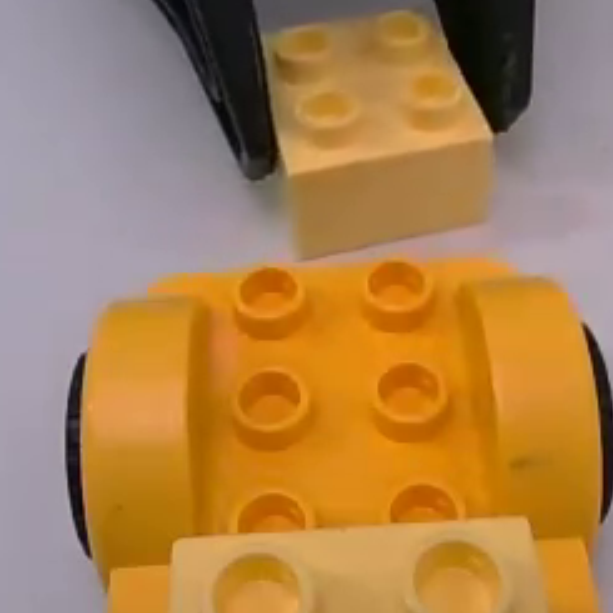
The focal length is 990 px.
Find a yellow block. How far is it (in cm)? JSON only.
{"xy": [364, 394], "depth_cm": 11.8}
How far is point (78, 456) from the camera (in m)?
0.110
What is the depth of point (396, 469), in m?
0.111
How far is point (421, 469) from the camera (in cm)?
11.1
